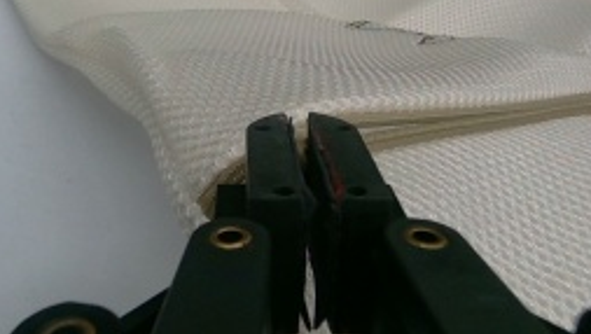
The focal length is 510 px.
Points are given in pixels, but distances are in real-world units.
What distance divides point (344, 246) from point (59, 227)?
0.195 m

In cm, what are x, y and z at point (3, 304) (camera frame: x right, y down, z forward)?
(-12.4, 5.9, 20.8)

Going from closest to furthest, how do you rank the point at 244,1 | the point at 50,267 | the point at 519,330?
the point at 519,330, the point at 50,267, the point at 244,1

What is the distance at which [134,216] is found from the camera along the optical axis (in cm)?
24.6

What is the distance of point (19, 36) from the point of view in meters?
0.297

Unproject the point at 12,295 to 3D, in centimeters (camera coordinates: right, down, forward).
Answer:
(-12.1, 5.5, 21.1)

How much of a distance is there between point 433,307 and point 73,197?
0.222 m

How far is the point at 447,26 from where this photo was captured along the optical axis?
0.346m

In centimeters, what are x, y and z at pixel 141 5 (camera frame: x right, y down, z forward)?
(-10.6, -11.1, 33.4)

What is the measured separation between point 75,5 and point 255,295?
0.319 meters

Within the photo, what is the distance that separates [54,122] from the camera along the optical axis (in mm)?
266

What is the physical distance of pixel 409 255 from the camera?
7.0 centimetres

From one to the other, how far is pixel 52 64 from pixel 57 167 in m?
0.077

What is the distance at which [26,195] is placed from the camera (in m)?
0.238

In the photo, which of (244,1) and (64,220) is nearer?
(64,220)

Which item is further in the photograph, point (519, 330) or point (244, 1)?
point (244, 1)

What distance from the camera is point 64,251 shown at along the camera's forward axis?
228mm

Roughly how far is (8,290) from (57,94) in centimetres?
11.7

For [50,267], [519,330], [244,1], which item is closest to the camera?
[519,330]

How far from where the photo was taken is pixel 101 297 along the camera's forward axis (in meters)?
0.220

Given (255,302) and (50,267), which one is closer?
(255,302)

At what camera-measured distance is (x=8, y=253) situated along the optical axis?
220 millimetres
